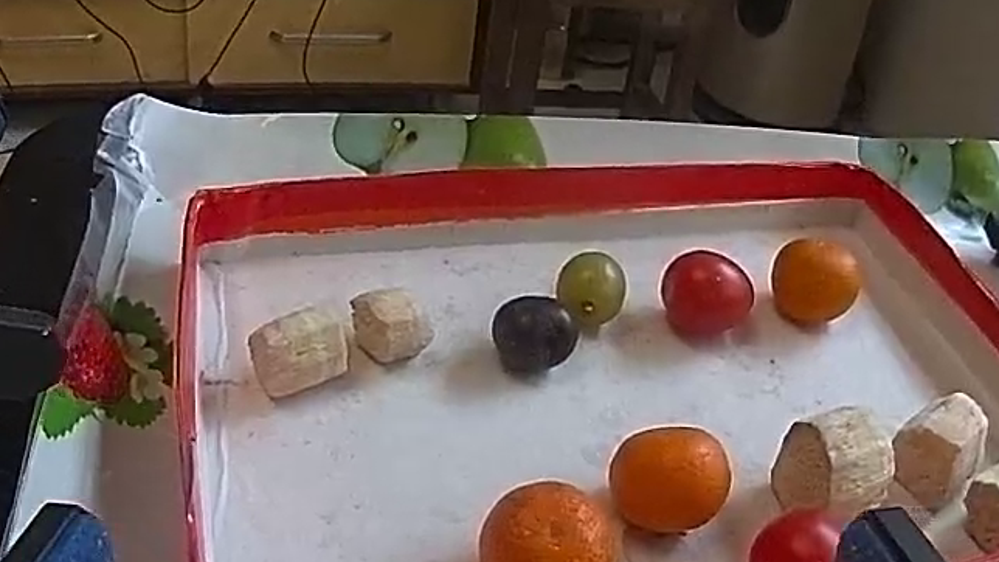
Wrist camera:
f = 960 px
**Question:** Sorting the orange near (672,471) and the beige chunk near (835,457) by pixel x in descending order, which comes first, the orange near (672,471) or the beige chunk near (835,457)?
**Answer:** the beige chunk

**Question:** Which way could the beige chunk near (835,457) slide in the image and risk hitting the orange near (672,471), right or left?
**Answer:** left

